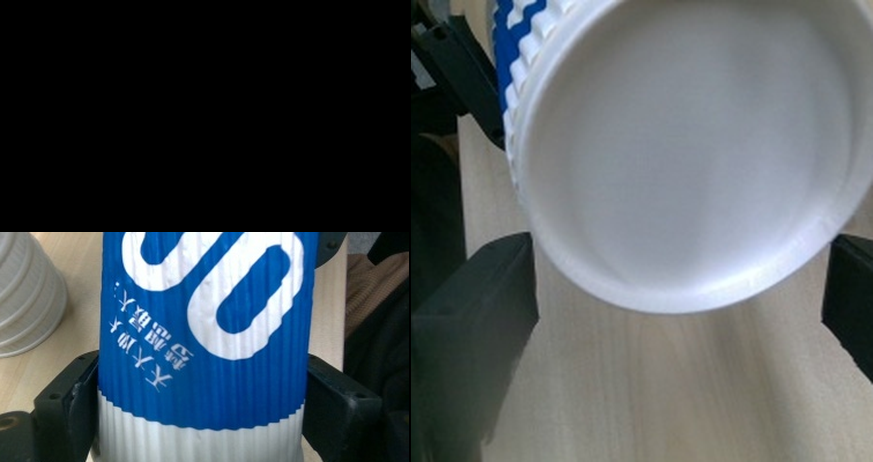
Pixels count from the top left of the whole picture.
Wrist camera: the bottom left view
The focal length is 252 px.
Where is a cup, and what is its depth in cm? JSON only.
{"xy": [202, 349], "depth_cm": 5.2}
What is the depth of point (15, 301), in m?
0.13
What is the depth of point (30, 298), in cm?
13.5
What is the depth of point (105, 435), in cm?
6.8
